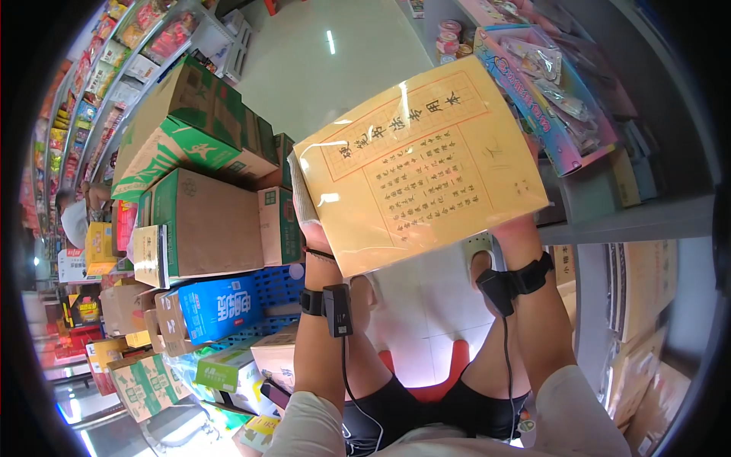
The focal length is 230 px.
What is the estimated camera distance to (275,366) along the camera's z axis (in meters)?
0.57

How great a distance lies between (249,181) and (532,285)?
29.36 inches

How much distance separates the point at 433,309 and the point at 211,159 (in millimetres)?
882

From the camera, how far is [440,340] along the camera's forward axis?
2.725 ft

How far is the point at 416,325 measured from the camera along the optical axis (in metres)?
0.87

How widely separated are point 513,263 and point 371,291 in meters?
0.63

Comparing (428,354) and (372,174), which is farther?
(428,354)

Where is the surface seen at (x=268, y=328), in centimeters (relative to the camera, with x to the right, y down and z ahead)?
(-50.0, 42.2, 96.0)

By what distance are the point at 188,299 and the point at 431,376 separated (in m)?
0.96

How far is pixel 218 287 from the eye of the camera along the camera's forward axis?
2.317ft

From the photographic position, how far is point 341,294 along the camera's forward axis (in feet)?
0.93

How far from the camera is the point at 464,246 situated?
31.80 inches

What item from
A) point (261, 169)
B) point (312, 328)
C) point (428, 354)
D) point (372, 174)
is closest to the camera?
point (372, 174)

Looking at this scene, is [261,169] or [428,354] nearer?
[261,169]

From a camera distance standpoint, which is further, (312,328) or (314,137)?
(312,328)

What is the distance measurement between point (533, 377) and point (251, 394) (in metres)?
0.77

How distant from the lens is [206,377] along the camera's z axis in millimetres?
549

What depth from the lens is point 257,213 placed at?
2.126 ft

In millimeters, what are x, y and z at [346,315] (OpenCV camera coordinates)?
(-37, 99, 287)

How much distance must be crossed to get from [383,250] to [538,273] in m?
0.20

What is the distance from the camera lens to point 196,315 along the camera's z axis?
56.9 cm

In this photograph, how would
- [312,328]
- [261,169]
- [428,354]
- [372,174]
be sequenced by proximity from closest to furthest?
[372,174]
[312,328]
[261,169]
[428,354]

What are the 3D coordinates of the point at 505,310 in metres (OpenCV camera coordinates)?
(0.175, 0.097, 0.270)
